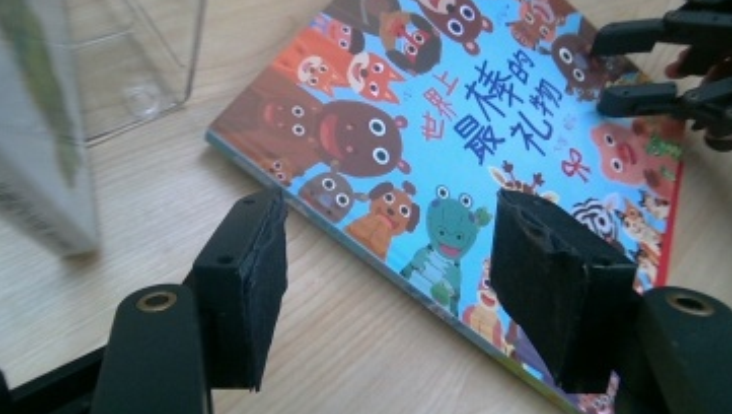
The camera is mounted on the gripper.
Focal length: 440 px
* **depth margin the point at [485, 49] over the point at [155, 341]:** 8.7 in.
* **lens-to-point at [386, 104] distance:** 9.2 in.
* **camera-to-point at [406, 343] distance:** 8.5 in.
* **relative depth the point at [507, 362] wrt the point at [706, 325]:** 6.1 in.
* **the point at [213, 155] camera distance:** 8.1 in.
